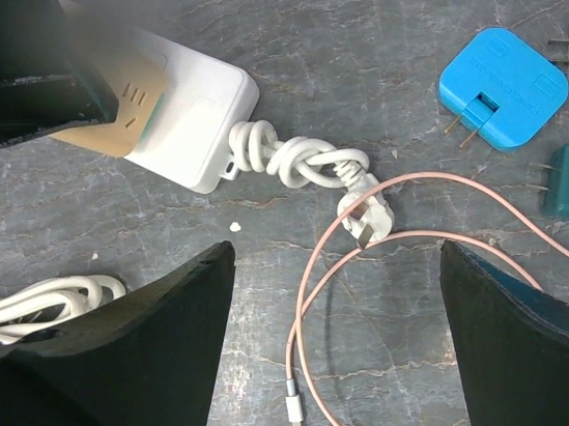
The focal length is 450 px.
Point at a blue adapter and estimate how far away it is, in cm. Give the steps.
Pixel: (503, 87)
Endpoints: (460, 52), (543, 125)
Size in the image = √((543 - 460)² + (125 - 52)²) = 111 px
Actual size ≈ 6.4 cm
Distance = focal length × actual size / size in the image = 450 × 6.4 / 111 = 25.9 cm
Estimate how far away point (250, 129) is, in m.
0.263
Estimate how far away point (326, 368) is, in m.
0.266
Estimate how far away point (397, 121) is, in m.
0.282
